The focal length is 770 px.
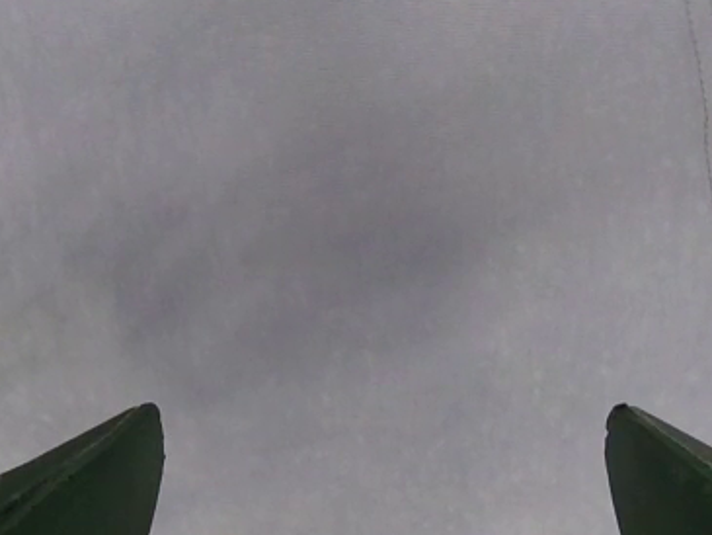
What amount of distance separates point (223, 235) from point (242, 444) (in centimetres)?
5.6

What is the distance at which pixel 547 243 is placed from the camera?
19.9cm

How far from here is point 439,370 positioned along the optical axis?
205 mm

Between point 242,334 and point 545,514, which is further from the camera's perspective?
point 545,514

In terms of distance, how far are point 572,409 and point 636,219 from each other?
5.6 cm

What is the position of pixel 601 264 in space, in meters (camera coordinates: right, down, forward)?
(0.066, -0.001, 0.203)

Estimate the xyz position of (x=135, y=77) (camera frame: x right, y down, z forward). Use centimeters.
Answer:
(-4.8, -4.1, 17.3)

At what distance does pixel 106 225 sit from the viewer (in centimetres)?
18.1

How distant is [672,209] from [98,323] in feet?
0.491

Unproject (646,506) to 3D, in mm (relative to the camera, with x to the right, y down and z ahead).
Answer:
(48, 39, 122)

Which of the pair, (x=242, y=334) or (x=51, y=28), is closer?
(x=51, y=28)

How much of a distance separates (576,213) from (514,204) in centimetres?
1.8

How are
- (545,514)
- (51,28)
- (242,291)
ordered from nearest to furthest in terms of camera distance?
(51,28)
(242,291)
(545,514)

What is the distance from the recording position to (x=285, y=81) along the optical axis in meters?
0.178

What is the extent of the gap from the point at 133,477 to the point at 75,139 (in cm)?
8.1

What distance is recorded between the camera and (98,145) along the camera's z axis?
176 mm

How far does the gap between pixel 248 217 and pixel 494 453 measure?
9.6cm

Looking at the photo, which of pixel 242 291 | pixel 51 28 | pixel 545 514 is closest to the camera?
pixel 51 28

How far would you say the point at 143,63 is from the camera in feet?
0.566

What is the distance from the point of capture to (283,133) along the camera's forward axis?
181mm

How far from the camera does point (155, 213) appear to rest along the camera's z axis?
182 millimetres

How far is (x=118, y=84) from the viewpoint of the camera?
17.3 centimetres

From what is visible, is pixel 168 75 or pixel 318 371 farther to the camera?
pixel 318 371
